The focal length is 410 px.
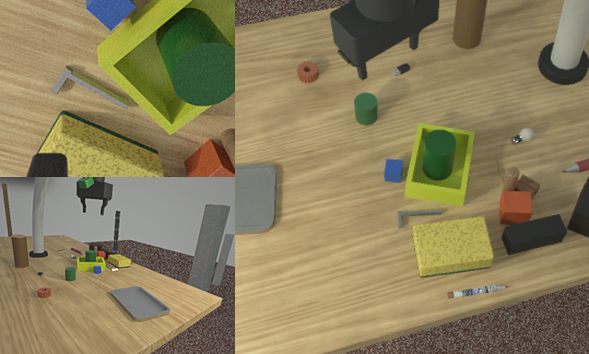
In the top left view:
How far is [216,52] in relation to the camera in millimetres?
278

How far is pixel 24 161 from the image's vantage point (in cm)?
40.6

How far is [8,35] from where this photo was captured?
340 mm

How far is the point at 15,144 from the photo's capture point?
39.5cm

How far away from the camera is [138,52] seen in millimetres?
354

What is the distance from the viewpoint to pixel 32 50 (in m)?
0.349

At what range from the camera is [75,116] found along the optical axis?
1.250 feet

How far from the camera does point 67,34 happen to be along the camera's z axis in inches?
13.54

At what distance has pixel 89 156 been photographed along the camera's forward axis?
360 mm
